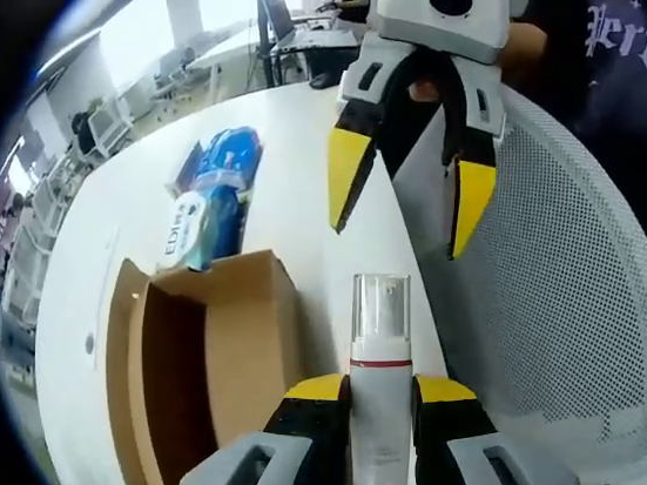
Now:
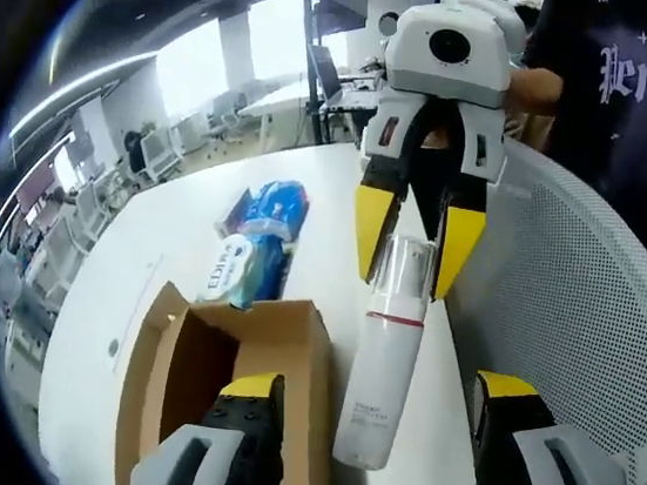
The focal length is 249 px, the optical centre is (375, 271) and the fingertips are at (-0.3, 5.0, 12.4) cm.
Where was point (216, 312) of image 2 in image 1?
[177, 280]
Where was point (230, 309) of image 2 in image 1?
[190, 273]
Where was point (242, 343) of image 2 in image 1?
[208, 307]
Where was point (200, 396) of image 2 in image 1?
[173, 370]
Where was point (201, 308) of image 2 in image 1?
[161, 279]
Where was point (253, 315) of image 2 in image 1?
[213, 275]
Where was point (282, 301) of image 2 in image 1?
[242, 255]
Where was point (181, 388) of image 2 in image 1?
[156, 367]
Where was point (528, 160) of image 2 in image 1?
[512, 105]
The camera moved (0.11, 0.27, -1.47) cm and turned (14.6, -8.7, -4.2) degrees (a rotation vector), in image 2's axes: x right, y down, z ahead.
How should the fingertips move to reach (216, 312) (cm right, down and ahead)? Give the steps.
Same point in image 1: (177, 280)
Lens distortion: too large to triangulate
Depth by eye ≈ 22.4 cm
Right of the camera ≈ -16.9 cm
Down from the camera ≈ 4.5 cm
Offset = (right, down, depth) - fingertips = (-16.9, 4.5, 22.4) - (-0.3, 5.0, 12.4) = (-16.6, -0.5, 10.0) cm
Between the fingers? no
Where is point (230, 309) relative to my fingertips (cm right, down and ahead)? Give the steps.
Same point in image 1: (190, 273)
Lens distortion: too large to triangulate
Depth by eye ≈ 22.0 cm
Right of the camera ≈ -14.7 cm
Down from the camera ≈ 3.9 cm
Offset = (right, down, depth) - fingertips = (-14.7, 3.9, 22.0) - (-0.3, 5.0, 12.4) = (-14.4, -1.1, 9.6) cm
Between the fingers? no
